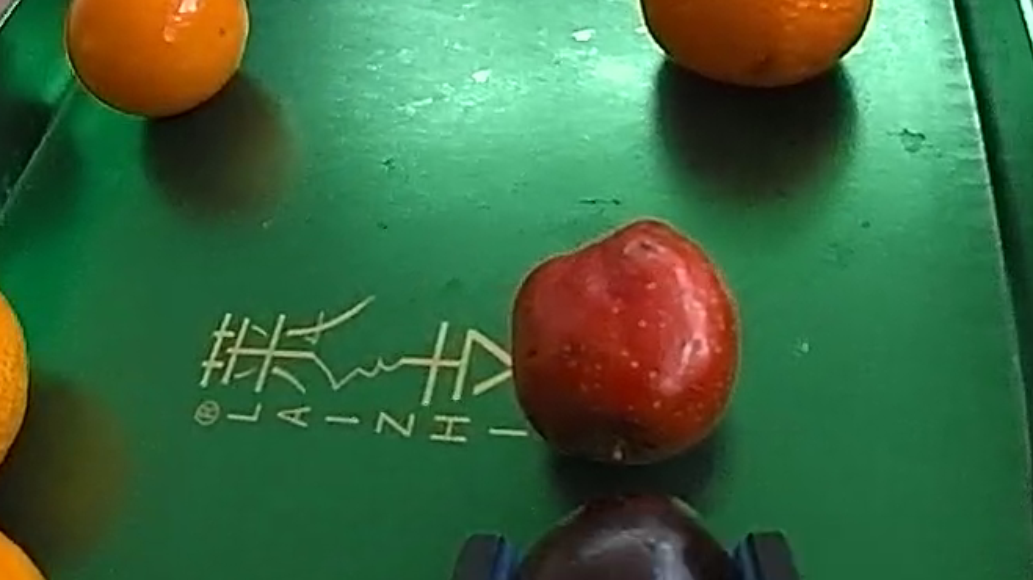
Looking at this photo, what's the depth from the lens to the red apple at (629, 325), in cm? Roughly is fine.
12 cm

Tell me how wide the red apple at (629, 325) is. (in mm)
32 mm

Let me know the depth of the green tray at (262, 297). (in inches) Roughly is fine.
7 in

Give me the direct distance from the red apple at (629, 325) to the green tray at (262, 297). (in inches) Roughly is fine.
3 in

